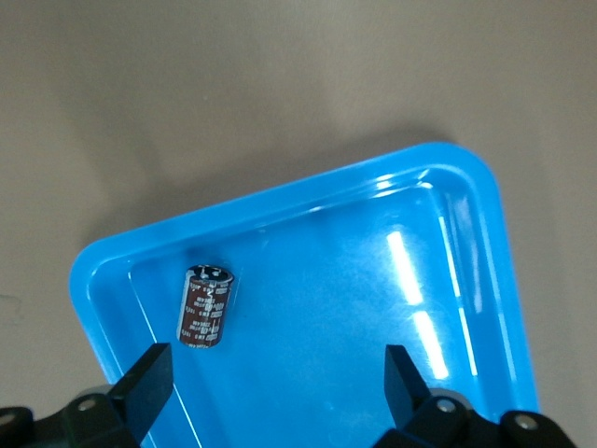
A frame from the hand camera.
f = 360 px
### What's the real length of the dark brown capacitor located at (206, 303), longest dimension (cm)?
close to 5.2 cm

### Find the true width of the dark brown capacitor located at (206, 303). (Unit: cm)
roughly 2.7 cm

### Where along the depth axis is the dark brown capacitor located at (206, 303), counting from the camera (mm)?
219 mm or so.

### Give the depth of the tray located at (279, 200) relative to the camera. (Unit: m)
0.201 m from the camera.

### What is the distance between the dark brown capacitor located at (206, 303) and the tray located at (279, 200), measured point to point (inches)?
About 3.1 in apart.

